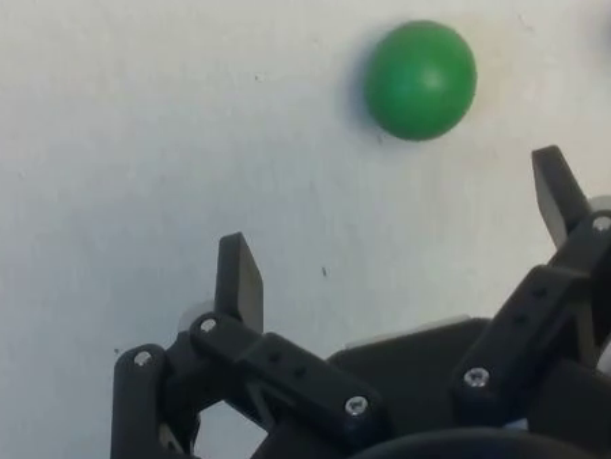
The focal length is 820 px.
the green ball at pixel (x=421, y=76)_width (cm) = 4
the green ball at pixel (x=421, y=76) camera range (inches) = 12
